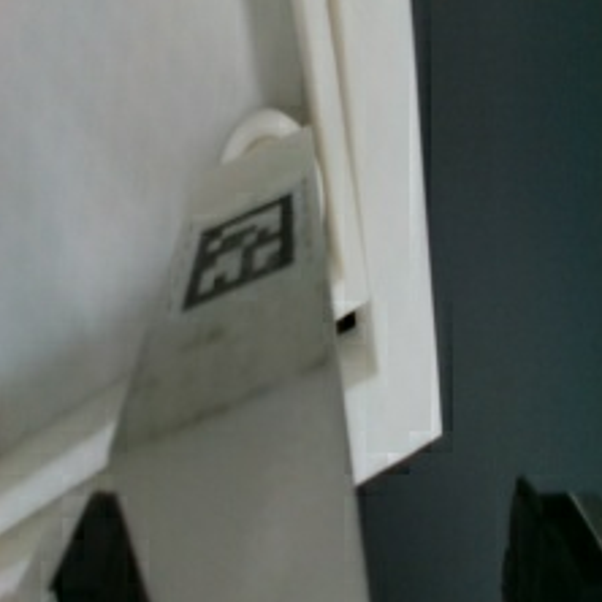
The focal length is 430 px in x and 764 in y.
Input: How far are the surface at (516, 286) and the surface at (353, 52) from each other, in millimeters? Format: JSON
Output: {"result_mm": 97}
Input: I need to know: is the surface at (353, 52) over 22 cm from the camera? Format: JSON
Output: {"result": false}
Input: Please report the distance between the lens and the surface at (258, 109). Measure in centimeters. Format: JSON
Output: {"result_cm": 14.6}
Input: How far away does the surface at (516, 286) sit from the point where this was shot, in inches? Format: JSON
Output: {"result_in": 6.9}
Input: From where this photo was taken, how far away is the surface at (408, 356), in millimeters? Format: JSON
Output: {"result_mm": 142}
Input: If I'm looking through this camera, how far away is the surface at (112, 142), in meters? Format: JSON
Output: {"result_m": 0.143}
